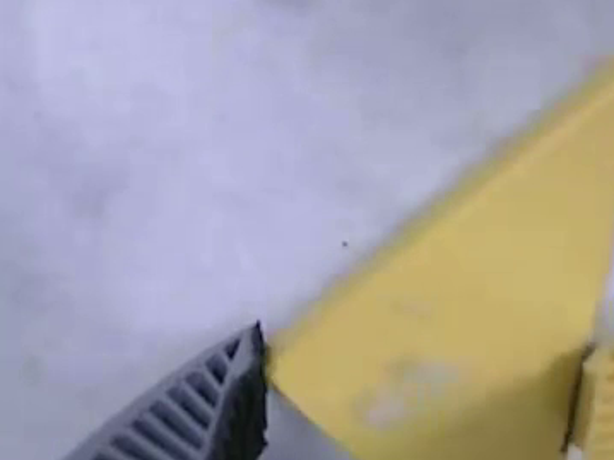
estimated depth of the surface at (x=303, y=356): 12.0 cm
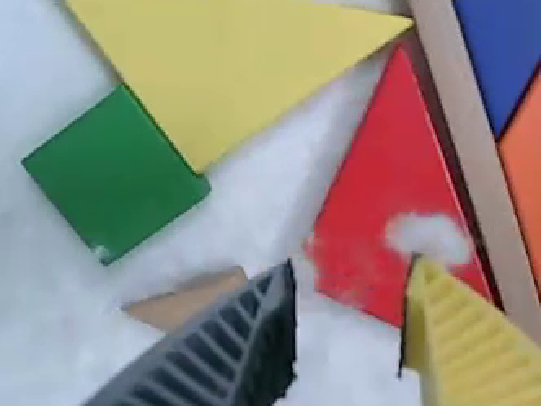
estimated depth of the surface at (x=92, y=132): 19.5 cm
